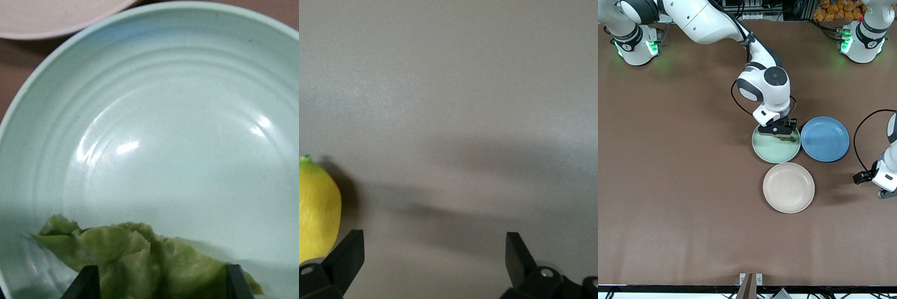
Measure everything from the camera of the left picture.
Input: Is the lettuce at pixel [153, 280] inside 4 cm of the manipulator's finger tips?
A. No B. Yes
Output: B
